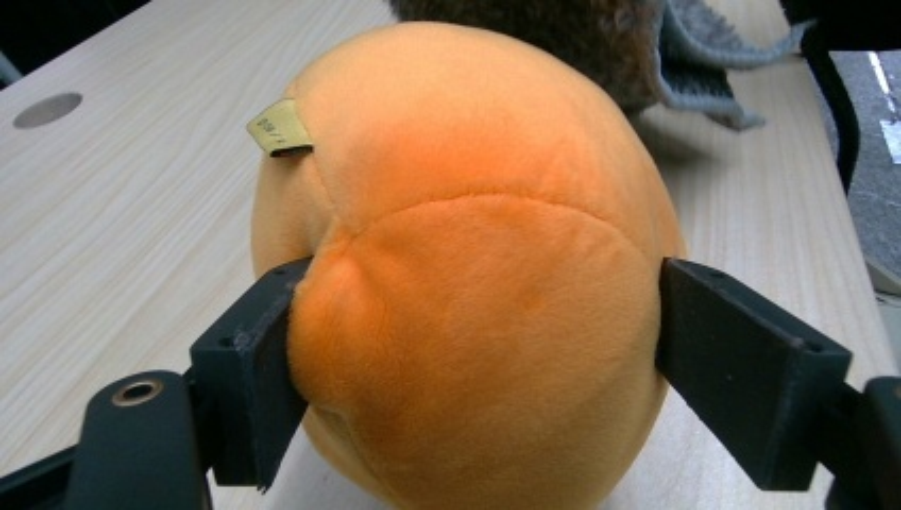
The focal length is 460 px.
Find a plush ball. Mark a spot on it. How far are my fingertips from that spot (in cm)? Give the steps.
Where the fingertips would meet: pixel (489, 285), depth ≈ 11.4 cm
Plush ball: pixel (468, 277), depth ≈ 7.1 cm
Forward = object depth - fingertip depth = 7.1 - 11.4 = -4.3 cm
Right of the fingertips ≈ -0.7 cm
Down from the fingertips ≈ -0.4 cm
Total distance = √(forward² + right² + down²) = √((-4.3)² + (-0.7)² + (-0.4)²) = 4.4 cm
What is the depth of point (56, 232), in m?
0.252
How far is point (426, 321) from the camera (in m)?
0.070
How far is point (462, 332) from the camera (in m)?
0.070
